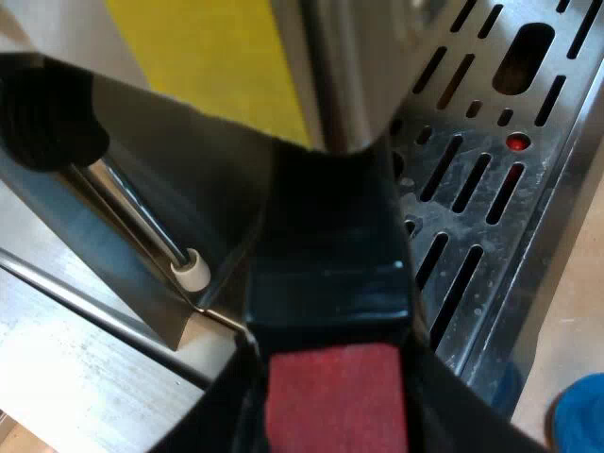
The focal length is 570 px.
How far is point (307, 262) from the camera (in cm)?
8.8
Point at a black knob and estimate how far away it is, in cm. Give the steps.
Position in the image: (47, 113)
Edge pixels: (33, 67), (63, 168)
Apparent size = √((63 - 33)² + (168 - 67)²) = 105 px
True size ≈ 2.7 cm
Distance = focal length · true size / apparent size = 570 · 2.7 / 105 = 14.7 cm
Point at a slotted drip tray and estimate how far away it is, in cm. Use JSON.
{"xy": [472, 217], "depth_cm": 25.6}
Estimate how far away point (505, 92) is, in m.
0.298
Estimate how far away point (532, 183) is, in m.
0.261
